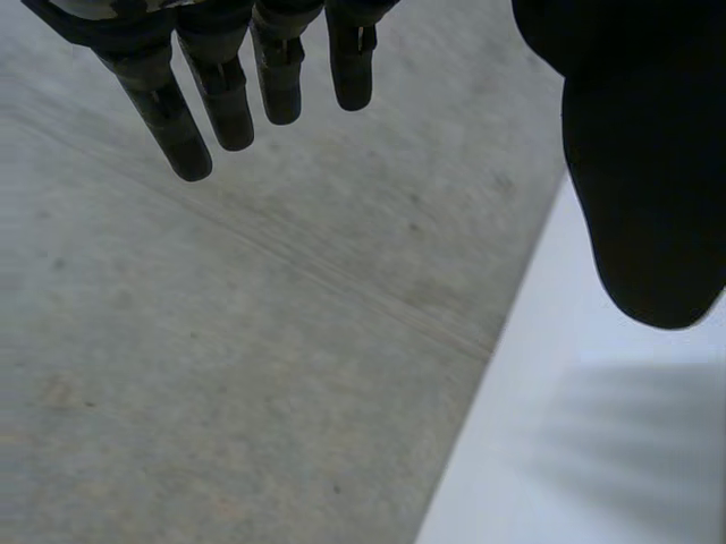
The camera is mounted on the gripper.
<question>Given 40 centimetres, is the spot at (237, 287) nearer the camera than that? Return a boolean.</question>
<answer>false</answer>
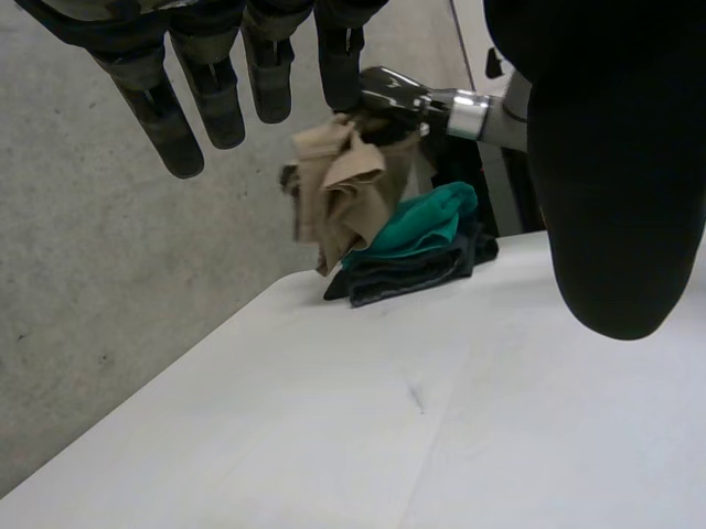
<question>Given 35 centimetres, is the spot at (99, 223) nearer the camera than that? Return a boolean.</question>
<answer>false</answer>
